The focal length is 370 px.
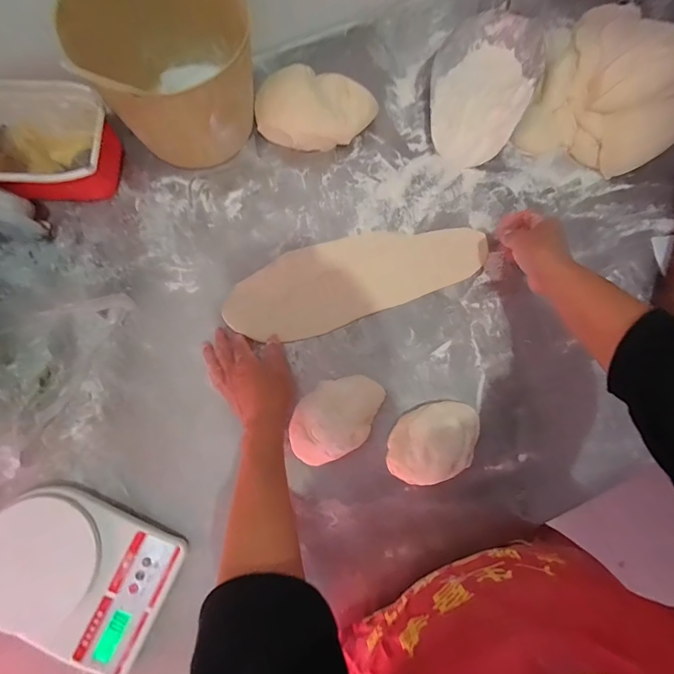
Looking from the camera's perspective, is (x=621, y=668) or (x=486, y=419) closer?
(x=621, y=668)

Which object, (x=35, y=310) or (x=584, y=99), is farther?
(x=584, y=99)

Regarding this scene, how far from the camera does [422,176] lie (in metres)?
0.551

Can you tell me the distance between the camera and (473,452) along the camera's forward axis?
0.465 metres

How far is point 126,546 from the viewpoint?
0.431 m

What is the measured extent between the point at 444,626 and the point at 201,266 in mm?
491

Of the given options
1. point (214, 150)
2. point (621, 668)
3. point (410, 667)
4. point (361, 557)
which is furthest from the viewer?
point (214, 150)

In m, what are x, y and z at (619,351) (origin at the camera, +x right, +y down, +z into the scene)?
(0.267, 0.013, 0.349)

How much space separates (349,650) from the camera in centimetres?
42.3

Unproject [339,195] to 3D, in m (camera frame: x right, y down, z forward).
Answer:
(0.004, -0.206, 0.540)

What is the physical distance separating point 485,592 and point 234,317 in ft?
1.339

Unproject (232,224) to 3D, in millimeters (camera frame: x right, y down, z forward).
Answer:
(-149, -161, 529)

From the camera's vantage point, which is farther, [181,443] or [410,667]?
[181,443]

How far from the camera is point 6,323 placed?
46.7cm

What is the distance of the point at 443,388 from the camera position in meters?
0.495

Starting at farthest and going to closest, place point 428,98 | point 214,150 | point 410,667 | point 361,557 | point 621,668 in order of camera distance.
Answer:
point 428,98, point 214,150, point 361,557, point 410,667, point 621,668

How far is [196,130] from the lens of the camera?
1.509 ft

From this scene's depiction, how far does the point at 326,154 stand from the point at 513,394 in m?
0.440

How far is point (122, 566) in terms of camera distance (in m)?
0.426

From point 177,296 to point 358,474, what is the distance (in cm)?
34.3

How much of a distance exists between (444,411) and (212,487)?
0.311 meters

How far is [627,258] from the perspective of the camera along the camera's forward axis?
53.7cm

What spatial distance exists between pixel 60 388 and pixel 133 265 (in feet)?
0.604
